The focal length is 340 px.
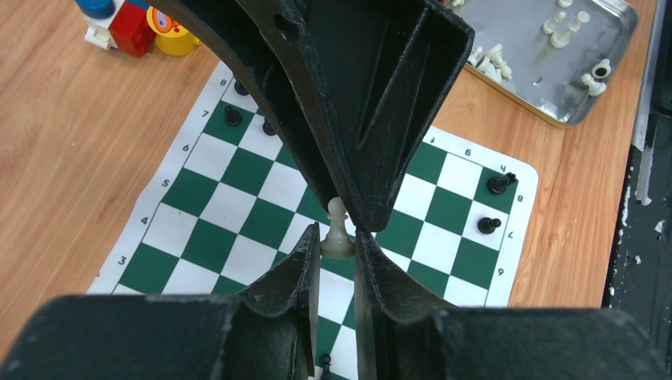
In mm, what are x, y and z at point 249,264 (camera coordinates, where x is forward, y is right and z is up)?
(292, -79, -61)

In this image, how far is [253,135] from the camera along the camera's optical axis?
32.1cm

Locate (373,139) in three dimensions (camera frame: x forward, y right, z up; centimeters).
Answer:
(12.1, 1.1, 1.9)

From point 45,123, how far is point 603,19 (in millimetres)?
591

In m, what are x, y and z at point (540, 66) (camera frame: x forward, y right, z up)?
(0.364, 0.213, 0.136)

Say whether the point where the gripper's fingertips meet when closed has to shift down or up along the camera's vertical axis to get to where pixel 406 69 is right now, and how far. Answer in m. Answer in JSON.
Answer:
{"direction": "up", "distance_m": 0.061}

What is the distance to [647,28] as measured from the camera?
1.299 ft

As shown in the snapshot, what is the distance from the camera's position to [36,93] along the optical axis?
316mm

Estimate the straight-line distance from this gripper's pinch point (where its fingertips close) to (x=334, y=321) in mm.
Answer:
163

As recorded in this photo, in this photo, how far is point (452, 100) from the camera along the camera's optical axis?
0.349 m

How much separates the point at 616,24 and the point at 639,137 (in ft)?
0.450

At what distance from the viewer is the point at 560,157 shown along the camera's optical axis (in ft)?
1.123

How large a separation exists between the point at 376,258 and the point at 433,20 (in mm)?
78

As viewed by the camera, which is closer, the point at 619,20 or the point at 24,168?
the point at 24,168

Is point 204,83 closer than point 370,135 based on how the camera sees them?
No

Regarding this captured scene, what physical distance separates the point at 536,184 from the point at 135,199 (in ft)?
1.222

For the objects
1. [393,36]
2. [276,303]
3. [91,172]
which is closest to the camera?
[276,303]

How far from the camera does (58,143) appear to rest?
306 millimetres

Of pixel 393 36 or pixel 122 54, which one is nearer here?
pixel 393 36

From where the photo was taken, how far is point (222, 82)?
33.2 cm

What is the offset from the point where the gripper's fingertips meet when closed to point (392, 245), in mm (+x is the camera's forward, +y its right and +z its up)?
(156, 46, -29)

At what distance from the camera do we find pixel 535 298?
1.002 feet

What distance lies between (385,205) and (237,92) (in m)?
0.249

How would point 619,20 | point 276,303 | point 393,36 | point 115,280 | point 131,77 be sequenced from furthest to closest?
point 619,20 > point 131,77 > point 115,280 > point 393,36 > point 276,303

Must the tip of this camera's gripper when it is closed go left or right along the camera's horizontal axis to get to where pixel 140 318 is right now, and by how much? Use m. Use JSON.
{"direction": "left", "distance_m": 0.018}

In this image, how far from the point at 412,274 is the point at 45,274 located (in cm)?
30.7

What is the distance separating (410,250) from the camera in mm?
306
